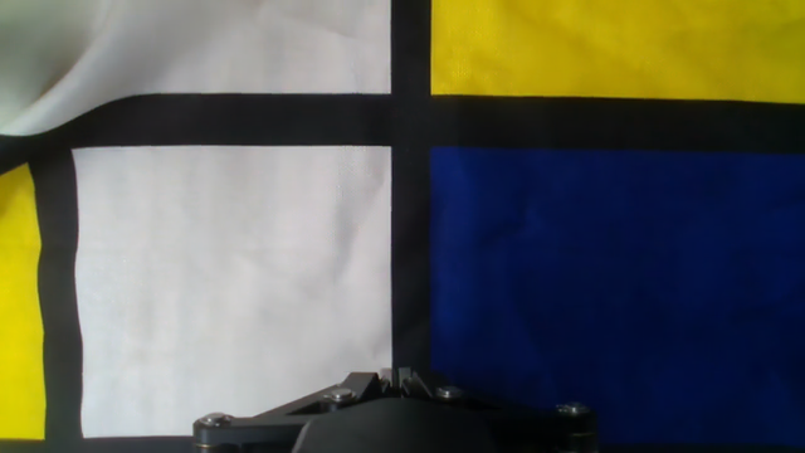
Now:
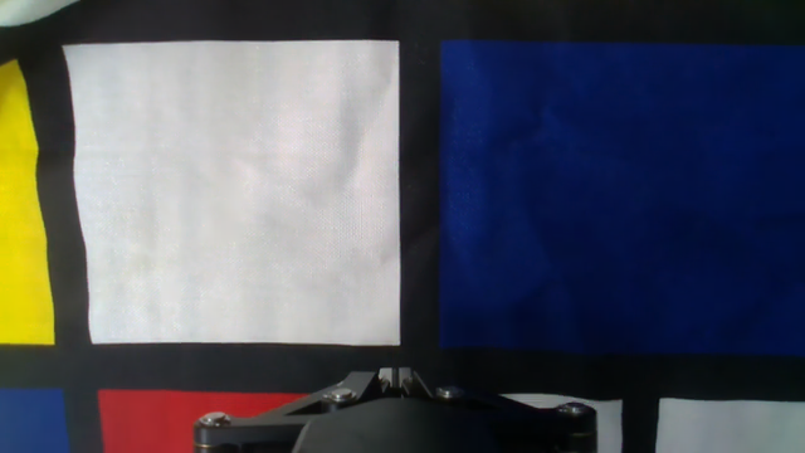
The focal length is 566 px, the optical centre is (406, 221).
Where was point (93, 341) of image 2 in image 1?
[84, 435]
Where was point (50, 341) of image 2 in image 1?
[40, 436]
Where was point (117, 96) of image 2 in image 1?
[122, 196]
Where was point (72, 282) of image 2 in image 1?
[66, 376]
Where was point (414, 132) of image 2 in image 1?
[405, 229]
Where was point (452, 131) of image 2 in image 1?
[441, 228]
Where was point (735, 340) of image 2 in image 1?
[715, 426]
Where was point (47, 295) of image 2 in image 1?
[40, 389]
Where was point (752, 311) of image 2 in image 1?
[729, 397]
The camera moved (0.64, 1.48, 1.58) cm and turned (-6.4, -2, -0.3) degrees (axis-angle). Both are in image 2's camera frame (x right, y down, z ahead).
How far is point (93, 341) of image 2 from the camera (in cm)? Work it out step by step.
Match in image 1: (84, 435)
Lens distortion: small
Corrected for the turn = (84, 435) rotated by (6.4, 2, 0.3) degrees = (119, 361)
Shift in x = 119 - 93 = 26 px
Pixels from centre = 119 - 406 = -287 px
Depth = (focal length · move right - pixels from centre · move ahead) / shift = (566 · 0.64 - (-287) · 1.58) / 26 = (362.24 - (-453.46)) / 26 = 815.7 / 26 = 31.4 cm
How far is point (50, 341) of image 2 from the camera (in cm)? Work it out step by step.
Match in image 1: (40, 436)
Lens distortion: small
Corrected for the turn = (40, 436) rotated by (6.4, 2, 0.3) degrees = (78, 361)
Shift in x = 78 - 50 = 28 px
Pixels from centre = 78 - 406 = -328 px
Depth = (focal length · move right - pixels from centre · move ahead) / shift = (566 · 0.64 - (-328) · 1.58) / 28 = (362.24 - (-518.24)) / 28 = 880.48 / 28 = 31.4 cm
